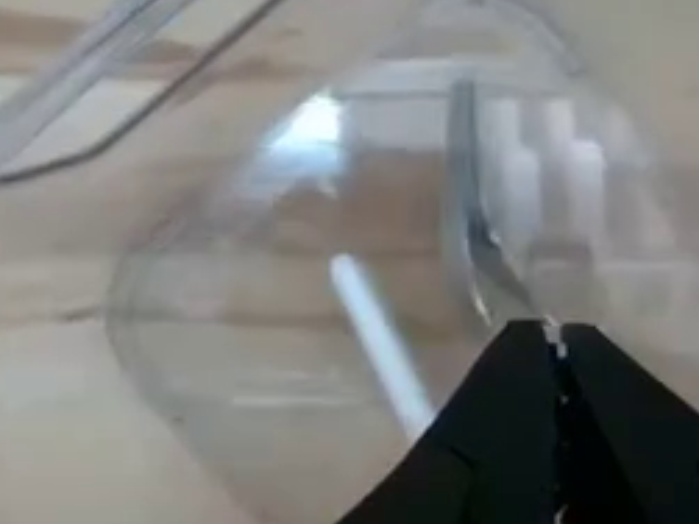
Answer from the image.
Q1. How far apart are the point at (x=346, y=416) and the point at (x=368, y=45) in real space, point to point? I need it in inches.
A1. Close to 3.9 in.

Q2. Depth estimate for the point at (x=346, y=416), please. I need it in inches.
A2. Looks like 9.6 in.

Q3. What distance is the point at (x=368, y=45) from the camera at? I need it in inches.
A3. The point at (x=368, y=45) sits about 9.5 in away.

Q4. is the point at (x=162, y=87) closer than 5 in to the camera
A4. no

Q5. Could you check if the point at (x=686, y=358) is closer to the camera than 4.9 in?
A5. no

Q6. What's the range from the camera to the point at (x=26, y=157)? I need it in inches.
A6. 9.8 in, roughly.

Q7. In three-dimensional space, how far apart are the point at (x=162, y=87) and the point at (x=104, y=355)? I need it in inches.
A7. I'd say 2.9 in.

